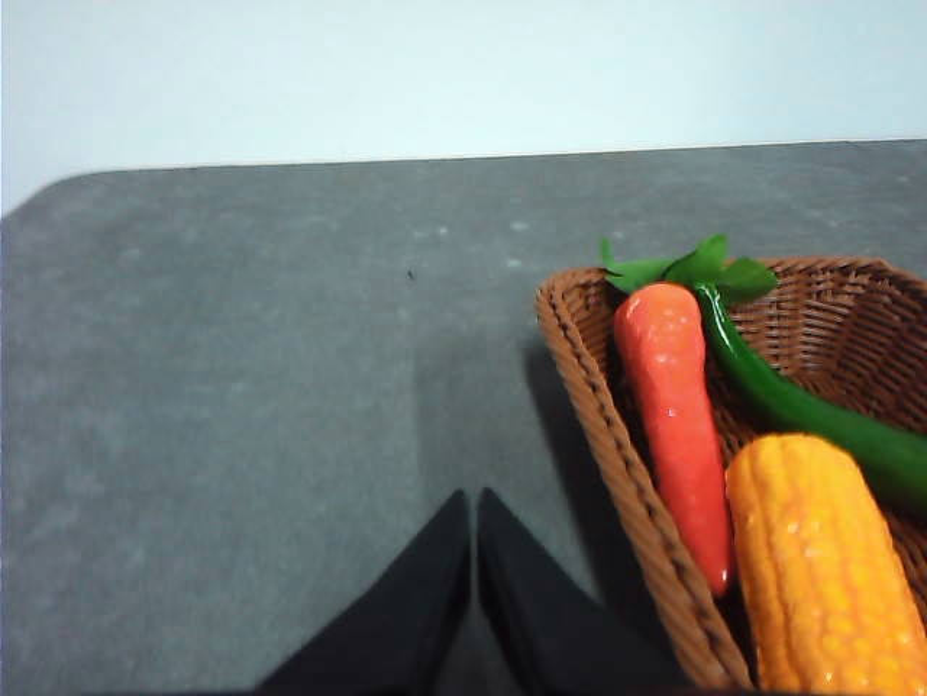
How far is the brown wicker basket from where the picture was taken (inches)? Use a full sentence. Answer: The brown wicker basket lies at roughly 13.8 in from the camera.
